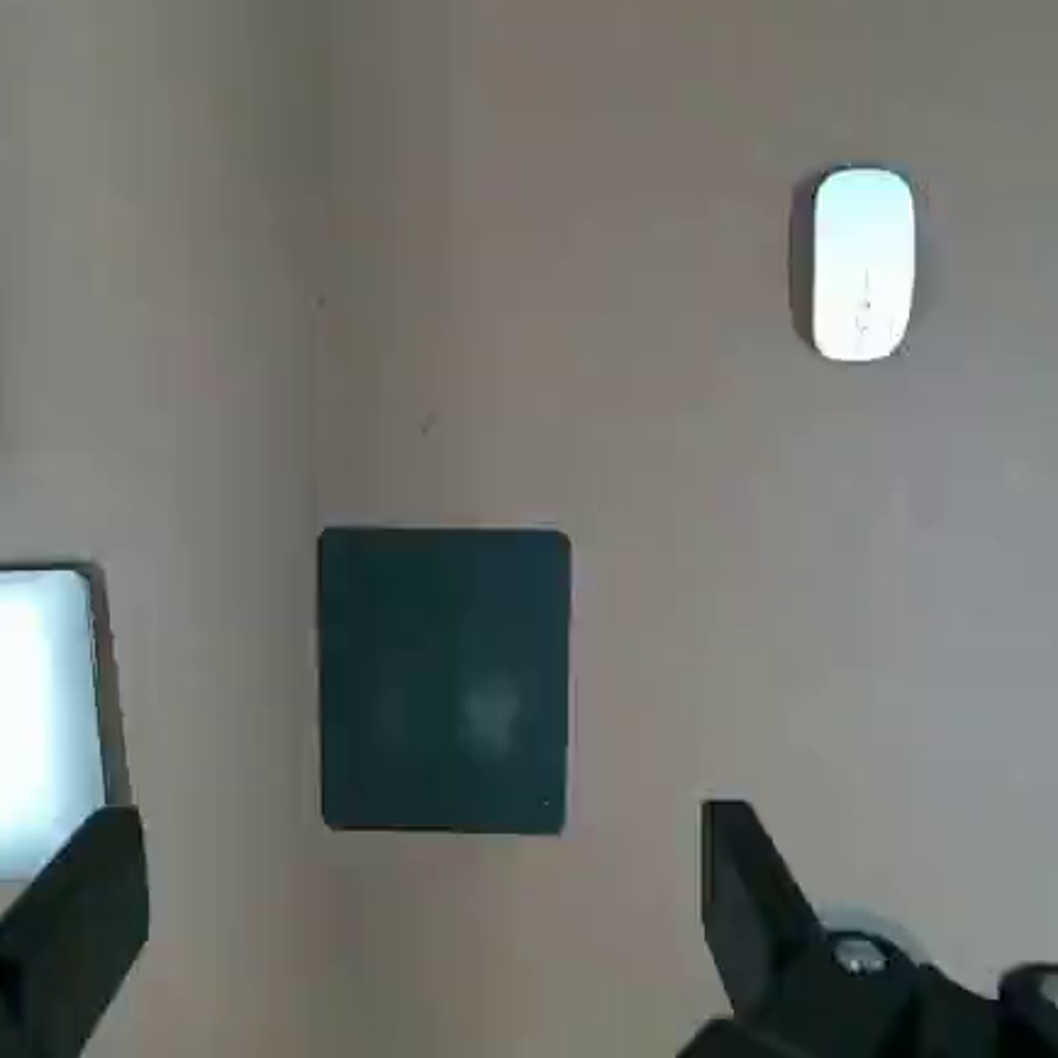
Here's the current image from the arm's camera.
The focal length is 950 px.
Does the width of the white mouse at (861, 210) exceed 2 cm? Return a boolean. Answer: true
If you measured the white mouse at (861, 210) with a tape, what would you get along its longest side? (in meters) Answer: 0.113 m
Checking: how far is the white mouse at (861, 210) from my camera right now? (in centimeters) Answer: 55.3 cm
